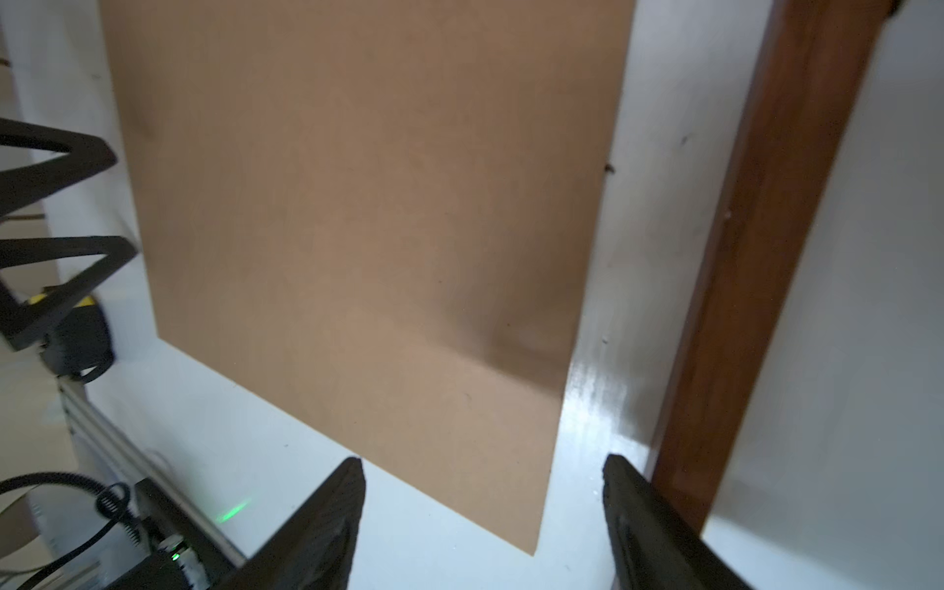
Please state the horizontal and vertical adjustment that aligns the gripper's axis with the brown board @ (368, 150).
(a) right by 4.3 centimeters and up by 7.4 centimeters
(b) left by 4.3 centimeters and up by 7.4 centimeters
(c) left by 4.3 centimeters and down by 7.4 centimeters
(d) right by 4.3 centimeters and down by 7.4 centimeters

(b) left by 4.3 centimeters and up by 7.4 centimeters

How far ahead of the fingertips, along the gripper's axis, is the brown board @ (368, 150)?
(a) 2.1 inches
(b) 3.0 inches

(b) 3.0 inches

